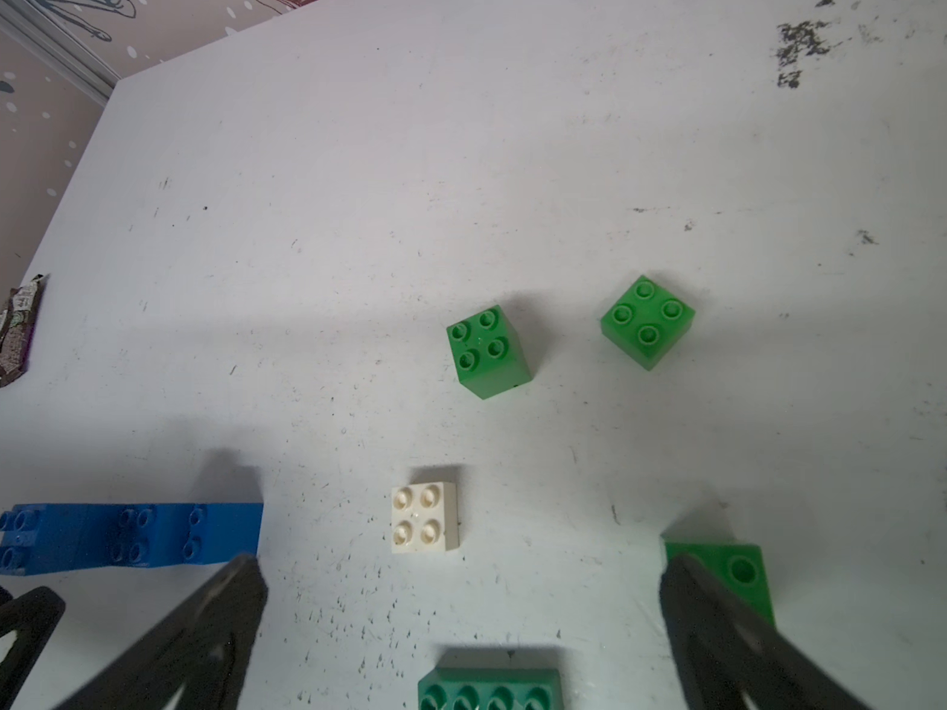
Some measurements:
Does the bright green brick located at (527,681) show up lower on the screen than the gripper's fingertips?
Yes.

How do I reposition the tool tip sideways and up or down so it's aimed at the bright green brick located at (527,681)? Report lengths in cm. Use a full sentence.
Aligning the claw with the bright green brick located at (527,681) in the gripper's own frame takes 2.8 cm right and 11.5 cm down.

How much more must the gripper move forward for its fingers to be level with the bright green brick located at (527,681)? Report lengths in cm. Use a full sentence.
Projected onto the approach axis, the distance from the fingertips to the bright green brick located at (527,681) comes to 3.5 cm.

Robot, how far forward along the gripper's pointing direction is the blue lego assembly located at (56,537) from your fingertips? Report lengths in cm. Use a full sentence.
Along the tool axis, the blue lego assembly located at (56,537) sits beyond the tool tip by 8.3 cm.

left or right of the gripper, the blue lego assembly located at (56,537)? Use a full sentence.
The blue lego assembly located at (56,537) lies to the gripper's left.

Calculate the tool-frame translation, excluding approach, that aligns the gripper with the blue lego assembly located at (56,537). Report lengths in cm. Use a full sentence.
To line the gripper up with the blue lego assembly located at (56,537) in its own frame, it should move 21.3 cm left and 9.1 cm down.

